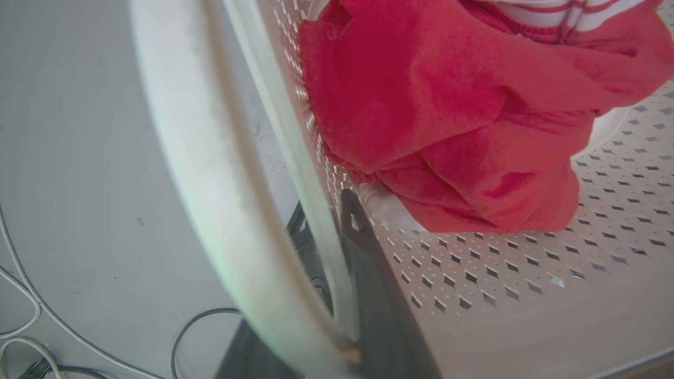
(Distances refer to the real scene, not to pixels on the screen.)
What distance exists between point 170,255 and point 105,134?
201mm

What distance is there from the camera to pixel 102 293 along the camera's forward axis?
0.406m

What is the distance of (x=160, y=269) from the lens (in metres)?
0.398

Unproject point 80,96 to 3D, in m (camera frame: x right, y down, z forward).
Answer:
(-0.370, -0.122, 0.357)

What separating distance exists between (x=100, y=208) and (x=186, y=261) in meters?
0.152

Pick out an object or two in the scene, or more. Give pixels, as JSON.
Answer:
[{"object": "white handle", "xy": [200, 173]}]

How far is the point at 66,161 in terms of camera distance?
0.372 meters

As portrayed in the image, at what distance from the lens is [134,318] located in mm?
416

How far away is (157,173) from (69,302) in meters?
0.290

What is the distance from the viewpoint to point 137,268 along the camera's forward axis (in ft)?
1.306

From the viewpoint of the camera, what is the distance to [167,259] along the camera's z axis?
39.4 cm

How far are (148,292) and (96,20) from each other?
411mm

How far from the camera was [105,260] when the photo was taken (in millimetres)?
395

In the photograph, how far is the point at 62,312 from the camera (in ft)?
1.353

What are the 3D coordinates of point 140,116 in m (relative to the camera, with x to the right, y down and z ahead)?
(-0.278, -0.092, 0.361)
